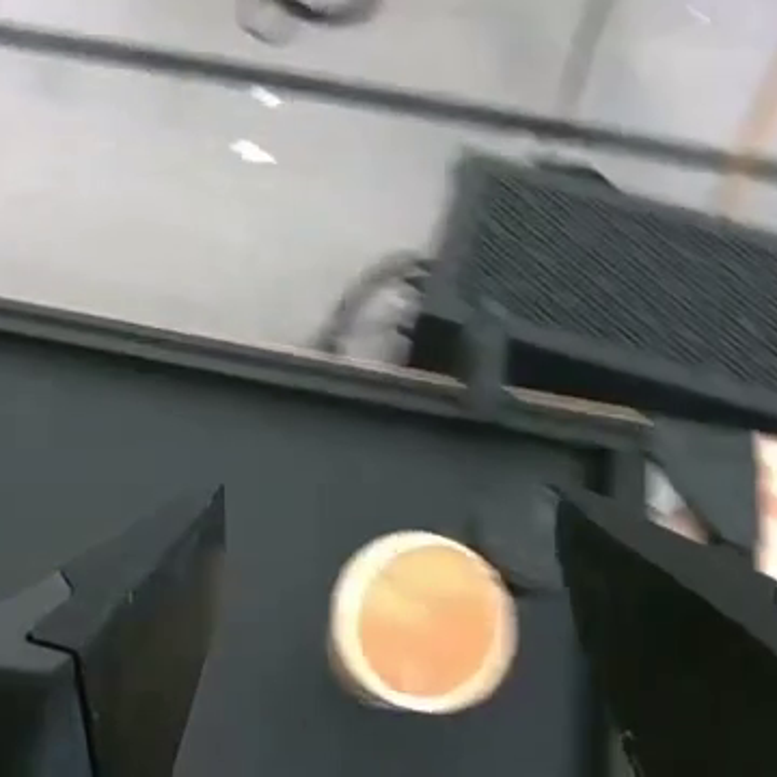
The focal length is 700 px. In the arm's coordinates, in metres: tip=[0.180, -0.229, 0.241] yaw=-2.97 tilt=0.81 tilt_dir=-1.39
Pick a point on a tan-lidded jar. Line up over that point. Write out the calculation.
Tan-lidded jar: at (421, 611)
Spot straight below the gripper: (365, 629)
Gap right in the image ≈ 0.018 m
Gap up in the image ≈ 0.006 m
Image right, in the arm's axes = (cos(yaw), sin(yaw)) = (cos(-2.97), sin(-2.97)) = (-0.985, -0.171)
Image up, in the arm's axes = (-sin(yaw), cos(yaw)) = (0.171, -0.985)
Move = gap right * image right + gap up * image up = 0.018 * (-0.985, -0.171) + 0.006 * (0.171, -0.985) = (-0.017, -0.009) m
Goal = tip + move = (0.180, -0.229) + (-0.017, -0.009) = (0.163, -0.238) m
Distance to move = sqrt((-0.017)^2 + (-0.009)^2) = 0.019 m
Lined up before the move (within 0.02 m)? 0.019 < 0.02, so yes
